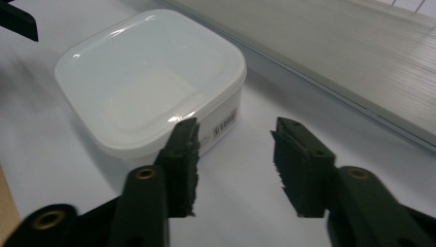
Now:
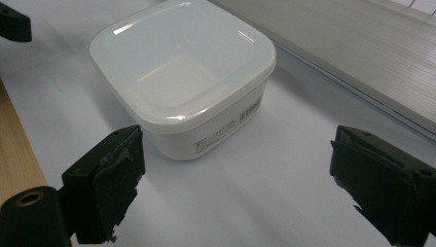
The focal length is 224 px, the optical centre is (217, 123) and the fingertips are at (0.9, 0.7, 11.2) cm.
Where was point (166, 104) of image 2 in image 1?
[134, 125]
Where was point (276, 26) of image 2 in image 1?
[255, 32]
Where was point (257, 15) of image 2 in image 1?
[236, 22]
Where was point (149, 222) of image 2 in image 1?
out of view
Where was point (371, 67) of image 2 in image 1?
[353, 70]
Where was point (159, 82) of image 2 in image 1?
[129, 103]
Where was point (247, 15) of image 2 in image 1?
[226, 23]
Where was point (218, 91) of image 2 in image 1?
[193, 101]
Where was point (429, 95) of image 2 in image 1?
[413, 97]
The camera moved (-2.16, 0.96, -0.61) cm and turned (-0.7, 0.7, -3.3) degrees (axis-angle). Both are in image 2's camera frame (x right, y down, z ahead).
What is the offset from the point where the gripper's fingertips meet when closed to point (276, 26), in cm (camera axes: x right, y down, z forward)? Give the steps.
Match in image 1: (255, 32)
Lens distortion: small
With the camera's turn undone = (255, 32) rotated by (0.7, -0.7, 3.3) degrees = (258, 31)
Disparity in x = 258 - 276 = -18 px
Pixels from centre = 258 - 217 = 41 px
Depth = (focal length · move right - pixels from centre · move ahead) / disparity = (224 · (-2.16) - 41 · (-0.61)) / (-18) = (-483.84 - (-25.01)) / (-18) = -458.83 / (-18) = 25.5 cm
Right of the camera = (x - centre x) · depth / focal length = (276 - 217) · 25.5 / 224 = 6.7 cm
Down from the camera = (y - centre y) · depth / focal length = (26 - 123) · 25.5 / 224 = -11.0 cm
Offset = (right, down, depth) - fingertips = (6.7, -11.0, 25.5) - (0.9, 0.7, 11.2) = (5.8, -11.7, 14.3) cm
Between the fingers? no
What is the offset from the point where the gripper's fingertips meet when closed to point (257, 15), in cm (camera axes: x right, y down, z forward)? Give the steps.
Match in image 1: (236, 22)
Lens distortion: small
With the camera's turn undone = (236, 22) rotated by (0.7, -0.7, 3.3) degrees = (239, 20)
Disparity in x = 239 - 257 = -18 px
Pixels from centre = 239 - 217 = 22 px
Depth = (focal length · move right - pixels from centre · move ahead) / disparity = (224 · (-2.16) - 22 · (-0.61)) / (-18) = (-483.84 - (-13.42)) / (-18) = -470.42 / (-18) = 26.1 cm
Right of the camera = (x - centre x) · depth / focal length = (257 - 217) · 26.1 / 224 = 4.7 cm
Down from the camera = (y - centre y) · depth / focal length = (15 - 123) · 26.1 / 224 = -12.6 cm
Offset = (right, down, depth) - fingertips = (4.7, -12.6, 26.1) - (0.9, 0.7, 11.2) = (3.8, -13.3, 14.9) cm
Between the fingers? no
